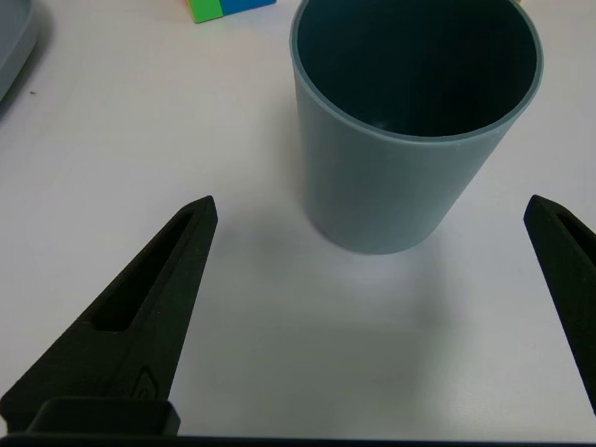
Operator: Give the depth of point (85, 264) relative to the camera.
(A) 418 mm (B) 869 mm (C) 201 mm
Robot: (C)
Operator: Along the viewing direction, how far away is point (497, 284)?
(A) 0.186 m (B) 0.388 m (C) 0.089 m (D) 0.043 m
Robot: (A)
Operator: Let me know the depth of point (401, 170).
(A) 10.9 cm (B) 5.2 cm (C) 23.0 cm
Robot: (A)
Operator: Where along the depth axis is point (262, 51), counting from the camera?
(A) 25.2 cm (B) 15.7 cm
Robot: (A)
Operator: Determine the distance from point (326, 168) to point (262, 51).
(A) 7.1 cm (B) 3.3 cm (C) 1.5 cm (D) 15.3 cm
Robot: (D)
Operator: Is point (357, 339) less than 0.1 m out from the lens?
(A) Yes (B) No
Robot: (B)
